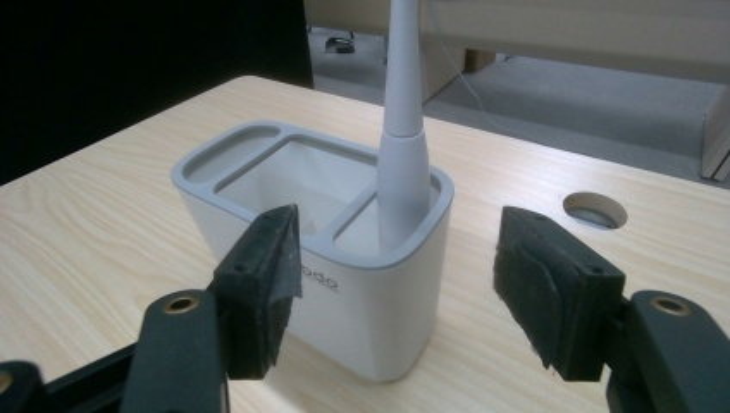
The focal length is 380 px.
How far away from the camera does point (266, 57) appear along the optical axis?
3.858 feet

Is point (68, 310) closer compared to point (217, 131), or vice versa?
point (68, 310)

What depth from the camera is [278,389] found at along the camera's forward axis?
0.22 meters

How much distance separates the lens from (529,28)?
4.298ft

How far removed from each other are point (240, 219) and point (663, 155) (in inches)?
67.49

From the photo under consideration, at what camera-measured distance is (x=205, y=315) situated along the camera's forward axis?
61 millimetres

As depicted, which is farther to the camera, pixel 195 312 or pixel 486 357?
pixel 486 357

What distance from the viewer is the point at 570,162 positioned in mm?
372

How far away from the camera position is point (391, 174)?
0.15 metres

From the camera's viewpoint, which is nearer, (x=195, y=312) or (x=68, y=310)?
(x=195, y=312)

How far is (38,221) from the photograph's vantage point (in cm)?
36.0

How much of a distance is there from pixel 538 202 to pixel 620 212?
6.8cm

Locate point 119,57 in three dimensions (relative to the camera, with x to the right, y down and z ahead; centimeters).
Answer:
(-55.6, -33.8, 84.3)

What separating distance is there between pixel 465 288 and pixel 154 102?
96.5 cm

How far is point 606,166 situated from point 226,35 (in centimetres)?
102.5

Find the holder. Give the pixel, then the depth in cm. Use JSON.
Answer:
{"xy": [317, 258], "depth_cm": 15.5}

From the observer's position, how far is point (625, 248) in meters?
0.29

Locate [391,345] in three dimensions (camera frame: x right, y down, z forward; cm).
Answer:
(1.4, 7.0, 18.9)
